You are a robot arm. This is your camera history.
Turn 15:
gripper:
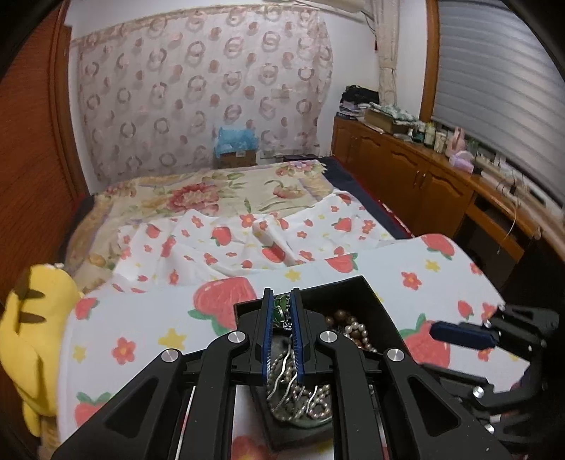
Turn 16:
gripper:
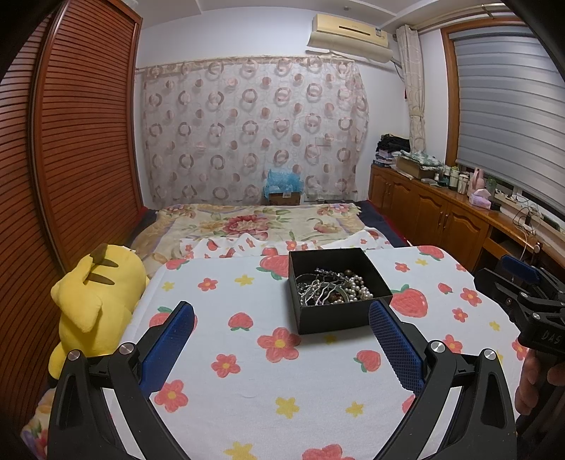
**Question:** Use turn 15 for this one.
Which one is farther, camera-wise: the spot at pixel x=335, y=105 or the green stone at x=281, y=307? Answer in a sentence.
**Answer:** Checking the spot at pixel x=335, y=105 against the green stone at x=281, y=307, the farther from the camera turns out to be the spot at pixel x=335, y=105.

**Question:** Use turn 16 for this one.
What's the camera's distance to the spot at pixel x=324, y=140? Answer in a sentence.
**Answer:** The distance between the lens and the spot at pixel x=324, y=140 is 200.1 cm.

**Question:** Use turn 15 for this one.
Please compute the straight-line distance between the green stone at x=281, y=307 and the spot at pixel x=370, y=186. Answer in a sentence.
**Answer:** distance from the green stone at x=281, y=307 to the spot at pixel x=370, y=186 is roughly 175.3 cm

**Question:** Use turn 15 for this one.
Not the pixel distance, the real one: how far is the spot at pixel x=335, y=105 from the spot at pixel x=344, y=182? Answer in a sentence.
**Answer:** The segment joining the spot at pixel x=335, y=105 and the spot at pixel x=344, y=182 has a length of 127.5 cm.

